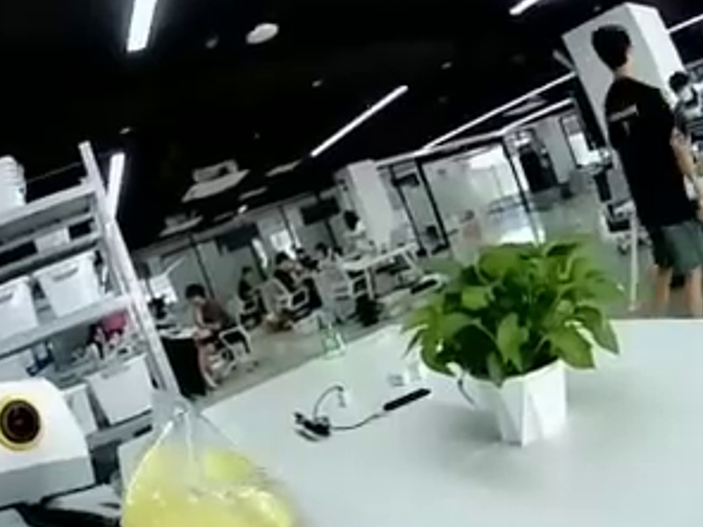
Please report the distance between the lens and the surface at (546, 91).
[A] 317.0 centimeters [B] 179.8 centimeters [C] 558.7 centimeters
C
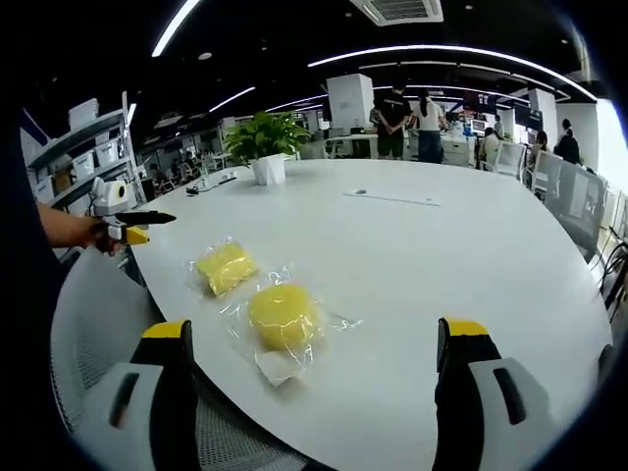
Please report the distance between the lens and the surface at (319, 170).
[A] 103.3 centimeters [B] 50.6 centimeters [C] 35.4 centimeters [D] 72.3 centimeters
A
